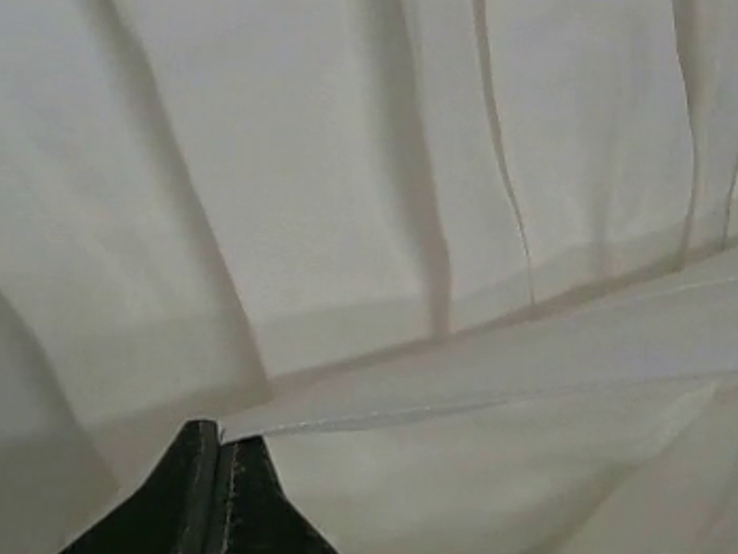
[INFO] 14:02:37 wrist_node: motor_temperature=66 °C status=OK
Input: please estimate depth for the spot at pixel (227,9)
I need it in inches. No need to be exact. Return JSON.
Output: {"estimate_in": 8}
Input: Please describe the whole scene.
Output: Pale, off-white fabric fills most of the view, with several folds running down from the top and a seam or band crossing diagonally below them. Two dark fingers, apparently belonging to the gripper, reach up from the lower left and meet the edge of the fabric. The lighting is dim, and soft shadows lie along the folds.
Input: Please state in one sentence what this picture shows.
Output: The picture shows a close view of pale, pleated fabric with dark gripper fingers at the lower edge.
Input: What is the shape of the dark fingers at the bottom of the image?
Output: Tapered, narrowing toward the top
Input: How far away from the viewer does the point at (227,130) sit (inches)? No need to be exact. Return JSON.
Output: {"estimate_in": 8}
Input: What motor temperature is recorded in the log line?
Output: 66 °C
